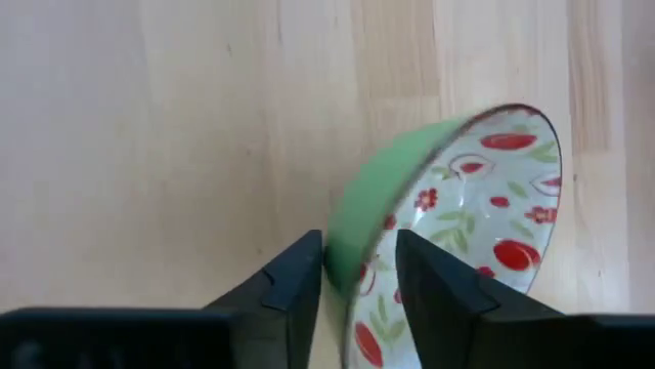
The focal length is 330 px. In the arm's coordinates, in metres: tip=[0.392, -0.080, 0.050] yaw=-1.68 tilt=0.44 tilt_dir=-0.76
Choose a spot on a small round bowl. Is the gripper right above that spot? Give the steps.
Small round bowl: pixel (451, 205)
Going straight down, the gripper lands at: (325, 229)
Error right in the picture ≈ 0.058 m
Error up in the picture ≈ 0.010 m
Picture right, in the arm's axes = (cos(yaw), sin(yaw)) = (cos(-1.68), sin(-1.68)) = (-0.109, -0.994)
Picture up, in the arm's axes = (-sin(yaw), cos(yaw)) = (0.994, -0.109)
Move = error right × picture right + error up × picture up = 0.058 × (-0.109, -0.994) + 0.010 × (0.994, -0.109) = (0.004, -0.059) m
New position = tip + move = (0.392, -0.080) + (0.004, -0.059) = (0.396, -0.139) m
Length of the move = √(0.004² + (-0.059)²) = 0.059 m
Lined up (within 0.02 m)? 0.059 ≥ 0.02, so no
